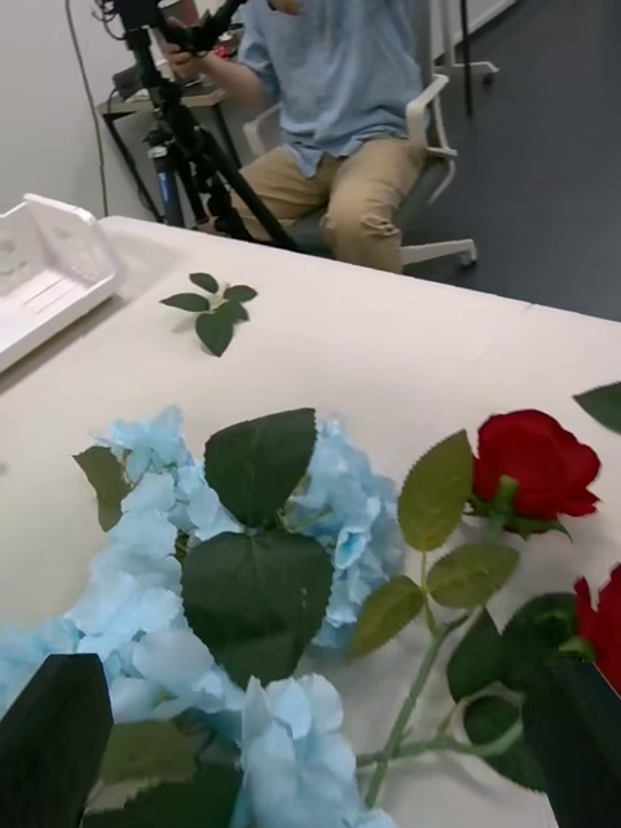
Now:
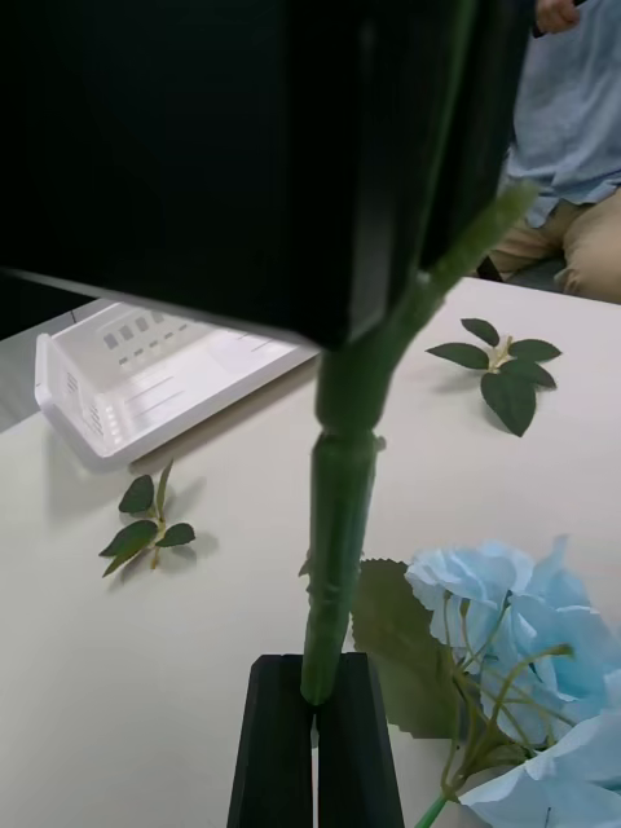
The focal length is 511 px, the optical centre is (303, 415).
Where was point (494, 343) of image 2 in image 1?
[214, 290]
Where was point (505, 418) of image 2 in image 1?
[210, 345]
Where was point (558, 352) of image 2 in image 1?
[255, 294]
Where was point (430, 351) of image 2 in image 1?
[162, 301]
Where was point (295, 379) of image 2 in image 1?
[71, 334]
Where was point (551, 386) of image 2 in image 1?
[246, 319]
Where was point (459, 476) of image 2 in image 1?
[177, 390]
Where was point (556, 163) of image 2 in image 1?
[316, 120]
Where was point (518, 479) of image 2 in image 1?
[211, 386]
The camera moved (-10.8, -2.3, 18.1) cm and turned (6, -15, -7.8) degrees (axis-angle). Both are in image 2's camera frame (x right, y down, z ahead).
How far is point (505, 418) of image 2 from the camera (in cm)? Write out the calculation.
In image 1: (210, 345)
Lens distortion: small
Without the rotation = (210, 345) rotated by (-6, 15, 7.8) degrees = (351, 397)
Shift in x = 351 - 505 = -154 px
Pixels from centre = 351 - 303 = 48 px
Depth = (focal length · move right - pixels from centre · move ahead) / shift = (511 · (-10.8) - 48 · 18.1) / (-154) = (-5518.8 - 868.8) / (-154) = -6387.6 / (-154) = 41.5 cm
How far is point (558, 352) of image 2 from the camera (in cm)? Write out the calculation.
In image 1: (255, 294)
Lens distortion: small
Without the rotation = (255, 294) rotated by (-6, 15, 7.8) degrees = (402, 352)
Shift in x = 402 - 558 = -156 px
Pixels from centre = 402 - 303 = 99 px
Depth = (focal length · move right - pixels from centre · move ahead) / shift = (511 · (-10.8) - 99 · 18.1) / (-156) = (-5518.8 - 1791.9) / (-156) = -7310.7 / (-156) = 46.9 cm
